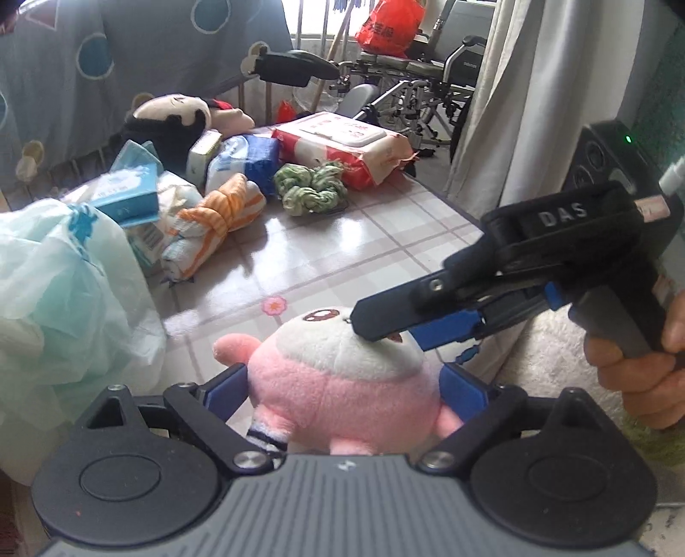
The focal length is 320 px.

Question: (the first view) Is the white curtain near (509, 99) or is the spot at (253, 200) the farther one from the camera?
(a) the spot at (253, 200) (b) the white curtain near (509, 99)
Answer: (b)

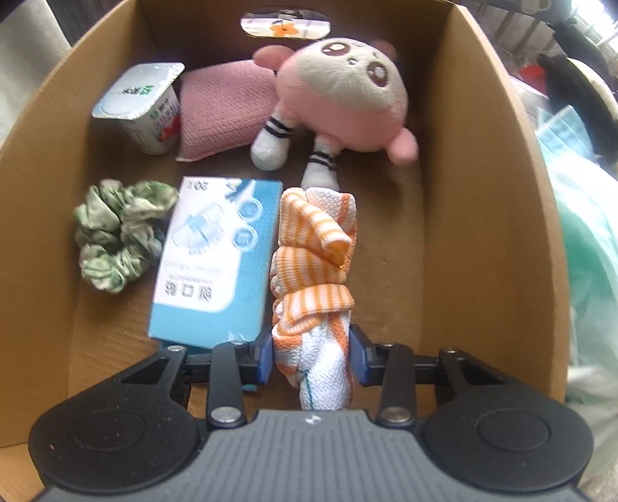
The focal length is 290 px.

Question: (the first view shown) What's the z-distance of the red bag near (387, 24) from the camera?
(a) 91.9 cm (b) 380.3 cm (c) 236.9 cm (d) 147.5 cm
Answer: (a)

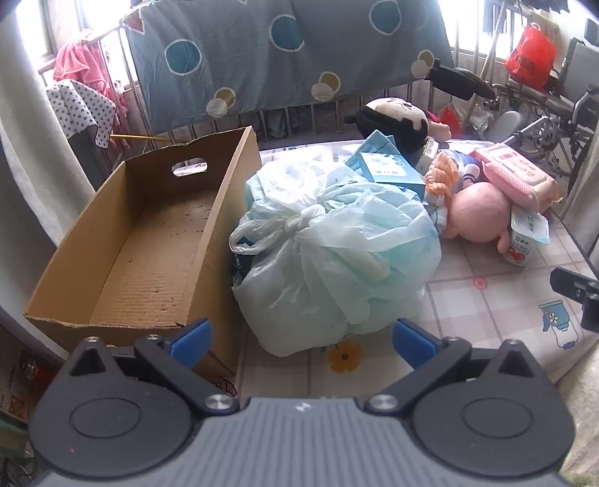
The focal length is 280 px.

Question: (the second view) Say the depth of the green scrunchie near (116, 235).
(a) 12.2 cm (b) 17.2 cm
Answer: (b)

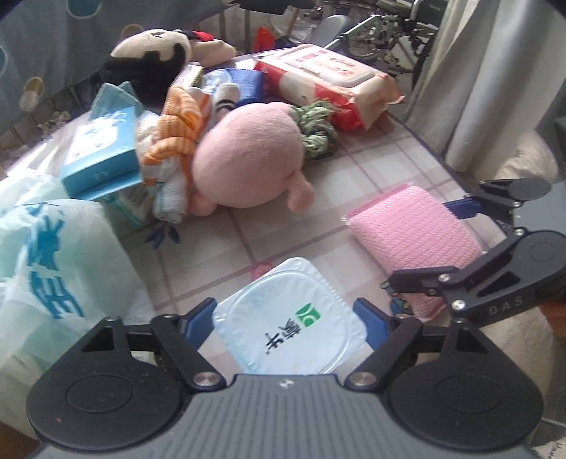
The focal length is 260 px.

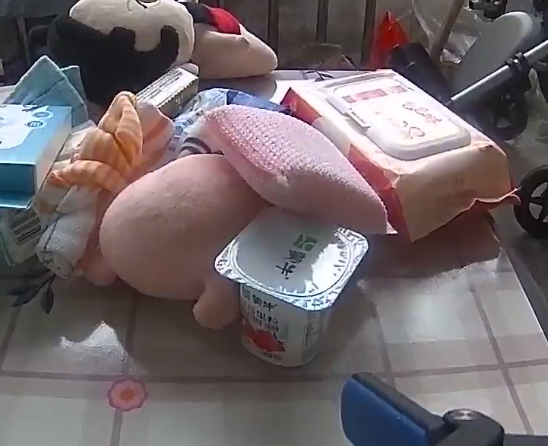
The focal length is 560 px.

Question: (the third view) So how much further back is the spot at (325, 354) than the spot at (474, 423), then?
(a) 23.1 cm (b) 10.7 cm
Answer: (a)

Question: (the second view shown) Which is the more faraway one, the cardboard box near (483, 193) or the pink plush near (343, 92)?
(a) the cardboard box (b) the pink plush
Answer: (b)

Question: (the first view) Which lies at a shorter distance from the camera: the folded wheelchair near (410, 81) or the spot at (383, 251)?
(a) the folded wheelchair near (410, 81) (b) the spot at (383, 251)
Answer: (b)

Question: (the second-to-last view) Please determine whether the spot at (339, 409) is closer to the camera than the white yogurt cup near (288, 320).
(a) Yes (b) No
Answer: (a)

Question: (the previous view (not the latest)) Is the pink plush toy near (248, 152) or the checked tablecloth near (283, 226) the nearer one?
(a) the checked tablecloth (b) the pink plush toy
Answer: (b)

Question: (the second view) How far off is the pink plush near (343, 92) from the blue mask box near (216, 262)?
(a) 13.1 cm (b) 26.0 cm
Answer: (a)

